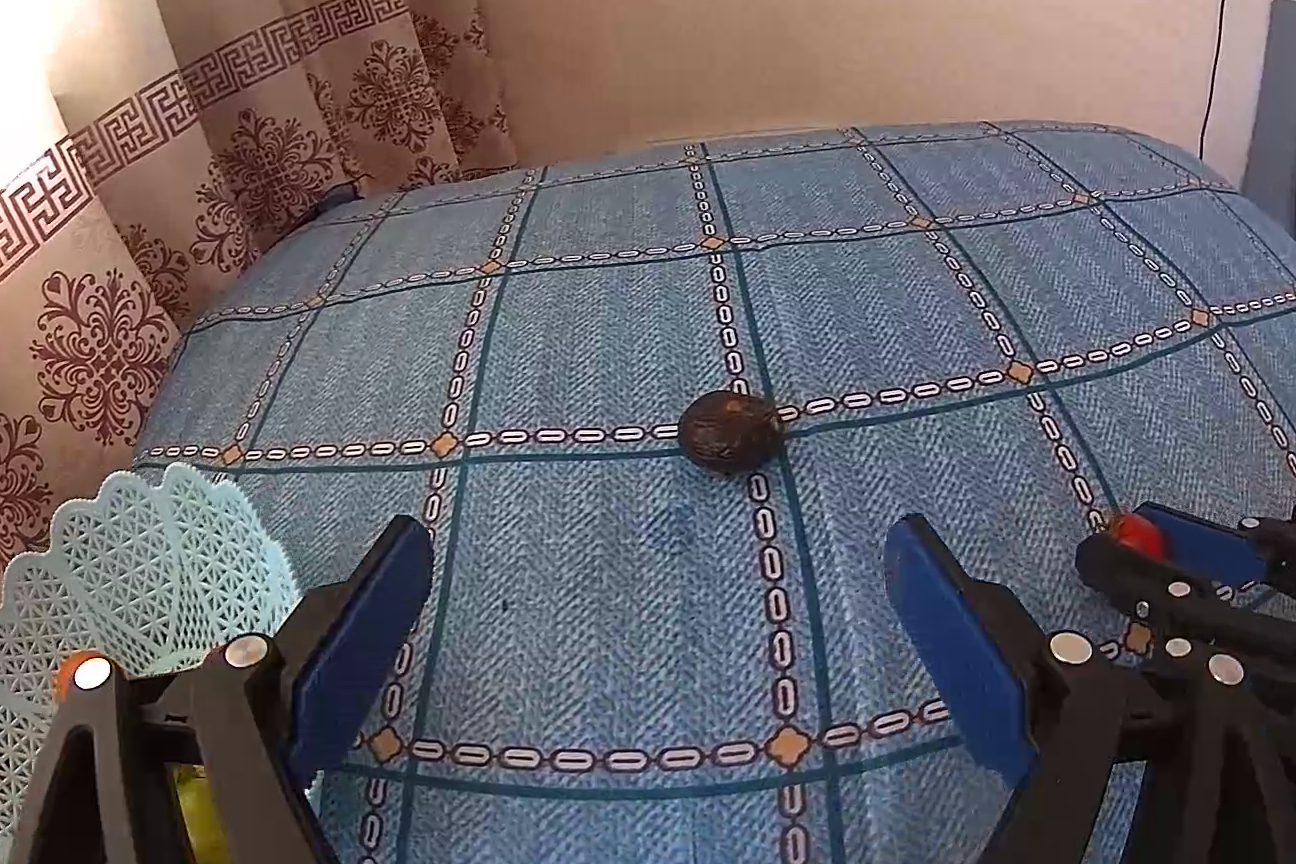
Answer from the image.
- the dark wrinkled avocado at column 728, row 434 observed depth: 20.7 cm
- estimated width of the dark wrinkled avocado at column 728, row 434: 3.7 cm
